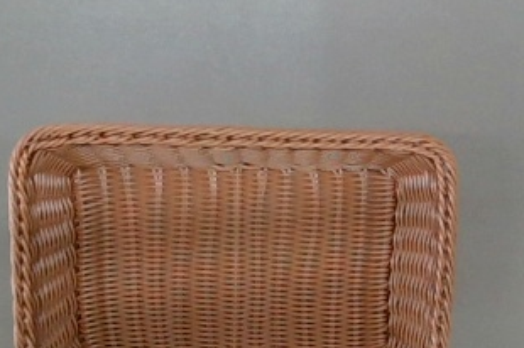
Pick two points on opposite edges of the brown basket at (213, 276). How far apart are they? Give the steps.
Physical span: about 34.0 cm
Opposite edges: (14, 276), (452, 276)
Span in pixels = 452 - 14 = 438 px
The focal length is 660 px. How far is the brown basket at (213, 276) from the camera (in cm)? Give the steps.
Distance = focal length * physical span / span in pixels = 660 * 34.0 / 438 = 51.2 cm
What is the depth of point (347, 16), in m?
0.543
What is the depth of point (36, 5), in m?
0.528
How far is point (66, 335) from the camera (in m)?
0.554
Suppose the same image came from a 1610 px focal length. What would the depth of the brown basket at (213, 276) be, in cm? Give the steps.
Distance = focal length * physical span / span in pixels = 1610 * 34.0 / 438 = 125.0 cm
